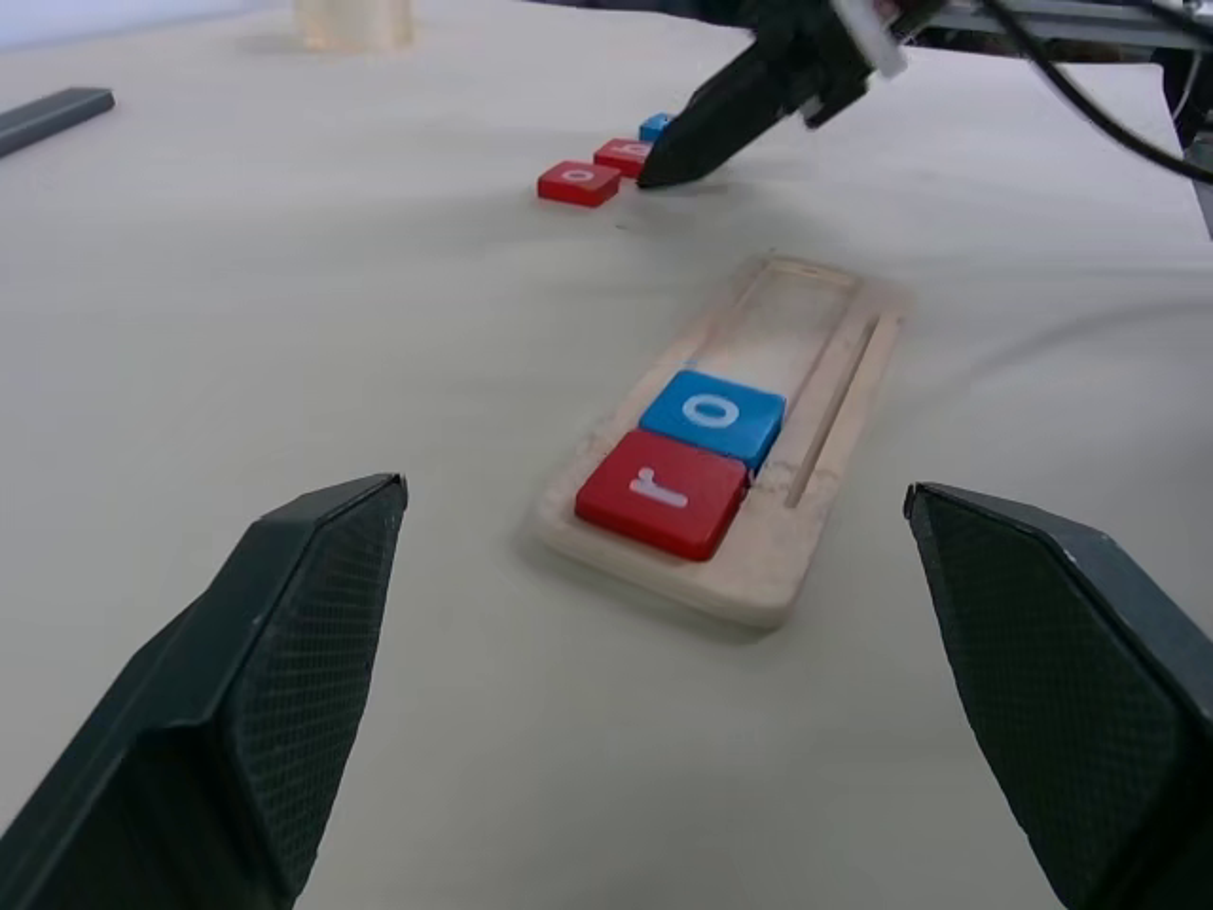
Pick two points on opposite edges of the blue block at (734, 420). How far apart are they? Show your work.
Physical size ≈ 3.0 cm
Edges: (663, 393), (776, 437)
Size in pixels = √((776 − 663)² + (437 − 393)²) = 121 px
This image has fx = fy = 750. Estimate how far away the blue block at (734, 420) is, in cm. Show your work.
Depth = focal length × physical size ÷ size in pixels = 750 × 3.0 ÷ 121 = 18.6 cm
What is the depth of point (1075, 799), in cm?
6.6
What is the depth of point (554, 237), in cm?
29.0
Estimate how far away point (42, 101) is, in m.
0.40
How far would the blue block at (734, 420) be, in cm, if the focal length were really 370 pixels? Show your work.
Depth = focal length × physical size ÷ size in pixels = 370 × 3.0 ÷ 121 = 9.2 cm
